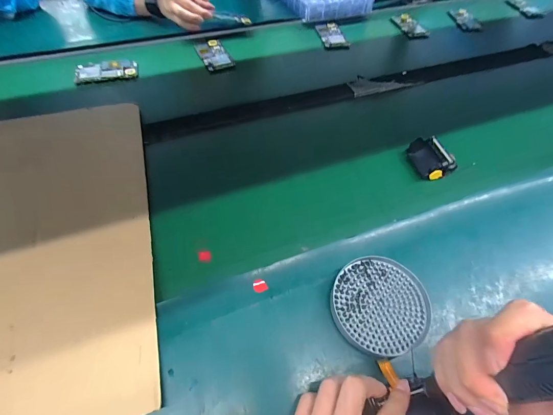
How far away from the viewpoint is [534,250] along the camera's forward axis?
1.369ft

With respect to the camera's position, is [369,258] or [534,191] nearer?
[369,258]

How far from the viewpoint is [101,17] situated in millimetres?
764

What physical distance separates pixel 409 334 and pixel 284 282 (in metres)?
0.16

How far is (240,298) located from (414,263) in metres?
0.23

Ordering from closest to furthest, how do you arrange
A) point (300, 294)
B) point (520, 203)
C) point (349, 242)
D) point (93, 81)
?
point (300, 294) < point (349, 242) < point (520, 203) < point (93, 81)

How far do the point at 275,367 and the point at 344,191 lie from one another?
281mm

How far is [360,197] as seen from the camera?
1.578 feet

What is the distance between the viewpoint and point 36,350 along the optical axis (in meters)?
0.44

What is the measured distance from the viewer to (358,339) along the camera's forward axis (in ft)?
1.10

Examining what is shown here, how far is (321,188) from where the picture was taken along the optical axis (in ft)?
1.60

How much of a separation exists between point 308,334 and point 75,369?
408 mm

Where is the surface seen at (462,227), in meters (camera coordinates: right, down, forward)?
(0.268, 0.028, 0.426)

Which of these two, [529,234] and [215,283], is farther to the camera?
[529,234]

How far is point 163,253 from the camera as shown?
1.302ft

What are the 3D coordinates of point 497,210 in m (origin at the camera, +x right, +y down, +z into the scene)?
(0.330, 0.005, 0.441)

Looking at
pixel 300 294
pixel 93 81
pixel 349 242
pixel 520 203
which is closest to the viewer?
pixel 300 294

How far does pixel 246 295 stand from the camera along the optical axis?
367 mm

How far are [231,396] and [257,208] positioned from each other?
0.802 ft

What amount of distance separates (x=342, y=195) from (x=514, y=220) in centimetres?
25.5

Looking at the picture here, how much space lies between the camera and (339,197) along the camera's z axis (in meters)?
0.48

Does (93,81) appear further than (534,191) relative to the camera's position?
Yes

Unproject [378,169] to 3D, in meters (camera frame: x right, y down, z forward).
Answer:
(0.176, -0.065, 0.507)
